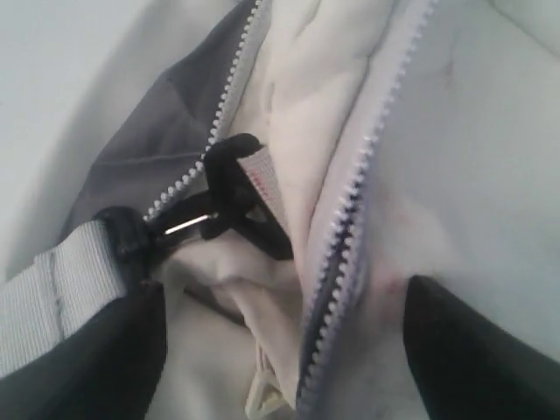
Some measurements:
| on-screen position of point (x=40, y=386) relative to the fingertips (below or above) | below |
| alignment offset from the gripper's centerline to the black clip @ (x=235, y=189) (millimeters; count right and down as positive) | -15, -26 |
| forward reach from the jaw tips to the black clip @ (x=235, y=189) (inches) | 0.9 |
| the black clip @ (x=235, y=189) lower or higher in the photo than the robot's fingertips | higher |
